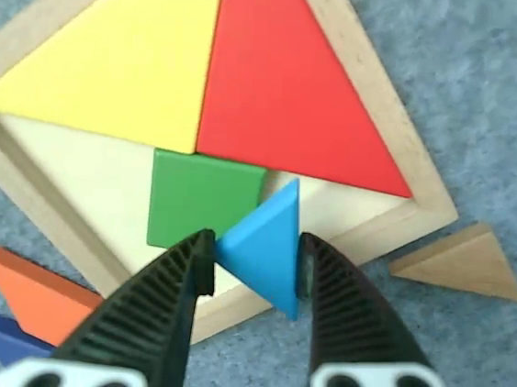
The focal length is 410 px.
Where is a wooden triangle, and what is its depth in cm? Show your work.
Location: (462, 263)
Opposite edges: (455, 288), (468, 227)
Size in pixels = √((468 - 455)² + (288 - 227)²) = 62 px
Actual size ≈ 2.1 cm
Distance = focal length × actual size / size in pixels = 410 × 2.1 / 62 = 13.9 cm
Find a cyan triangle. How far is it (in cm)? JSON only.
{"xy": [264, 254], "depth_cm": 11.6}
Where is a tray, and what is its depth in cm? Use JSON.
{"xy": [398, 130], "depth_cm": 11.9}
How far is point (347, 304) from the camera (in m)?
0.093
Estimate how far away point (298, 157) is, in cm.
12.3
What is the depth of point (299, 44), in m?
0.111
